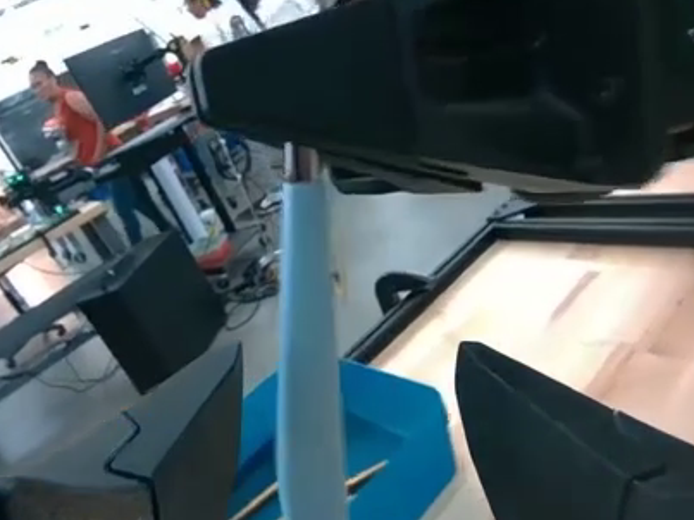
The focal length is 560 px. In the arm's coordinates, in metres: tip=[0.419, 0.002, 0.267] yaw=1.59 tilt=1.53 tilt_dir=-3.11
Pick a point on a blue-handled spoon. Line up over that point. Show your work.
Blue-handled spoon: pixel (309, 365)
Going straight down, the gripper lands at: (352, 364)
Gap right in the picture: about -0.008 m
Gap up in the picture: about 0.002 m
Picture right, in the arm's axes = (cos(yaw), sin(yaw)) = (cos(1.59), sin(1.59)) = (-0.019, 1.000)
Picture up, in the arm's axes = (-sin(yaw), cos(yaw)) = (-1.000, -0.019)
Move = gap right * picture right + gap up * picture up = -0.008 * (-0.019, 1.000) + 0.002 * (-1.000, -0.019) = (-0.002, -0.008) m
Target = tip + move = (0.419, 0.002) + (-0.002, -0.008) = (0.417, -0.006) m
Distance to move = sqrt((-0.002)^2 + (-0.008)^2) = 0.008 m
Lined up to begin with (within 0.02 m)? 0.008 < 0.02, so yes
